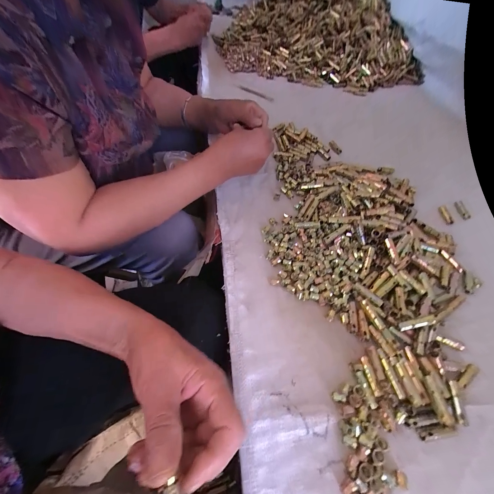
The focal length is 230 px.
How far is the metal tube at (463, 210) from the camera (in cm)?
44.3
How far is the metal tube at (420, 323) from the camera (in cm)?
29.2
